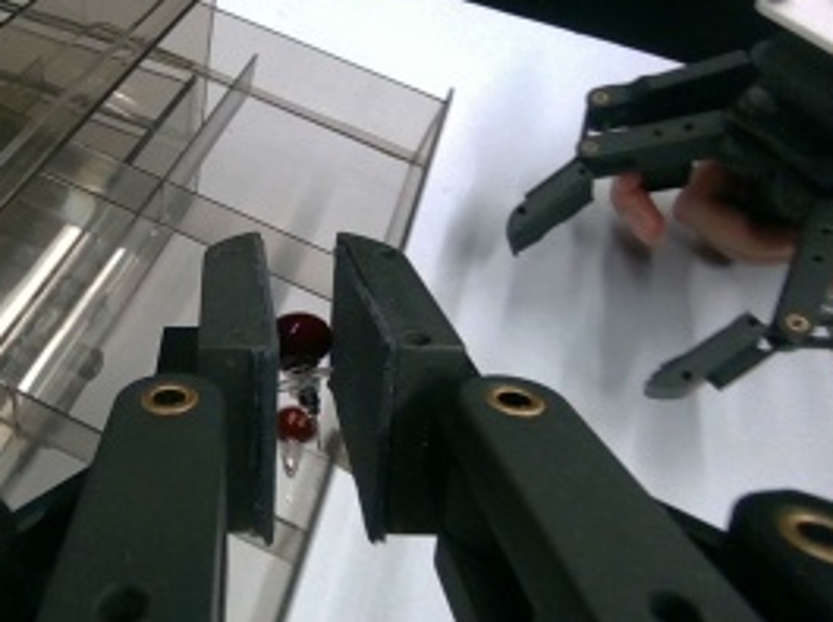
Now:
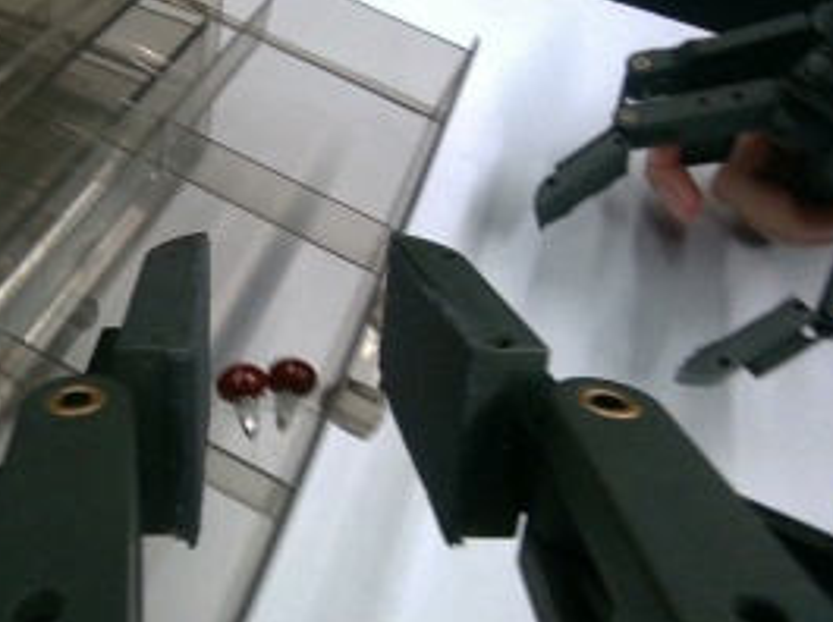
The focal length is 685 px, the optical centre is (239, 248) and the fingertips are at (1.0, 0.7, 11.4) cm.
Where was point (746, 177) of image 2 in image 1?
[703, 201]
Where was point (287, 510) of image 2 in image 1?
[303, 552]
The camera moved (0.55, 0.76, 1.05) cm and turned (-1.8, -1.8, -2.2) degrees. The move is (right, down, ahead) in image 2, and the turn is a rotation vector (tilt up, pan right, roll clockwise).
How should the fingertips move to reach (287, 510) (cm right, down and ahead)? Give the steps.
Same point in image 1: (303, 552)
Lens distortion: small
Corrected for the turn = (303, 552) rotated by (1.8, 1.8, 2.2) degrees = (313, 530)
Disparity in x = 313 - 287 = 26 px
Pixels from centre = 313 - 239 = 74 px
Depth = (focal length · move right - pixels from centre · move ahead) / disparity = (685 · 0.55 - 74 · 1.05) / 26 = (376.75 - 77.7) / 26 = 299.05 / 26 = 11.5 cm
Right of the camera = (x - centre x) · depth / focal length = (287 - 239) · 11.5 / 685 = 0.8 cm
Down from the camera = (y - centre y) · depth / focal length = (510 - 248) · 11.5 / 685 = 4.4 cm
From the fingertips = (right, down, depth) - fingertips = (0.8, 4.4, 11.5) - (1.0, 0.7, 11.4) = (-0.2, 3.7, 0.1) cm
Between the fingers? no
